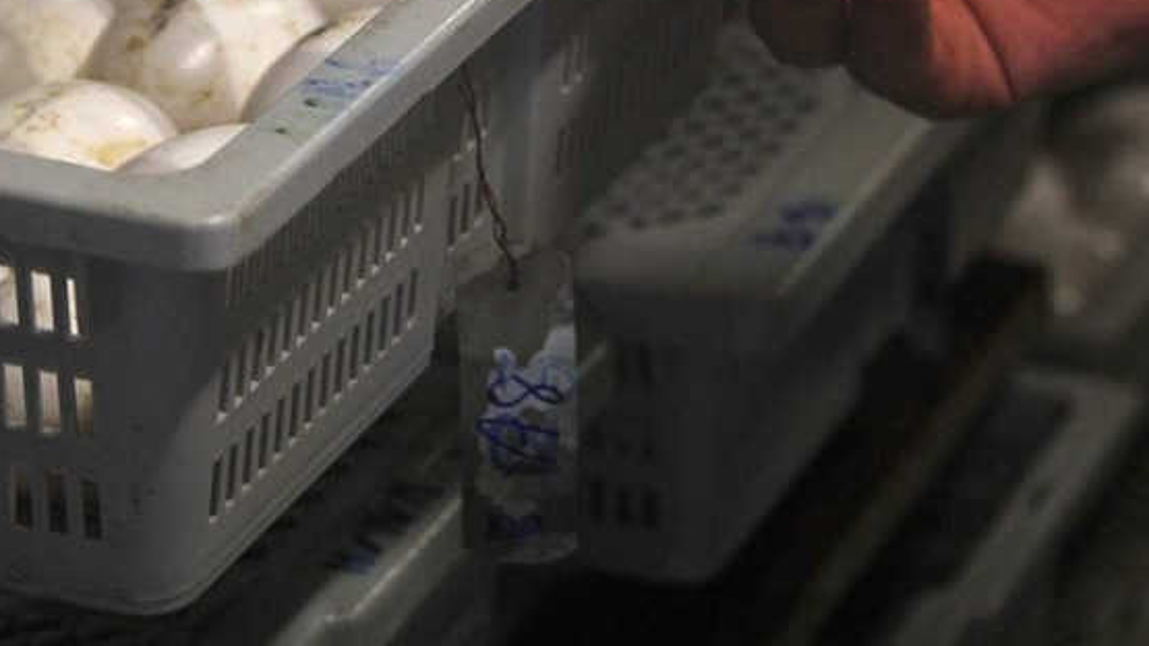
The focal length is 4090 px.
Input: What's the overall length of the hanging white tag seen at (518,392)? No need to be exact.
Output: Around 12cm.
Input: Could a parallel gripper set to 4.8cm close around the hanging white tag seen at (518,392)? Reply YES or NO.
Output: YES.
Input: Report the depth value at the hanging white tag seen at (518,392). No need to be exact.
Output: Around 100cm.
Input: What's the distance from my viewpoint to the stacked plastic tray seen at (311,214)? No need to be exact.
Output: Around 94cm.
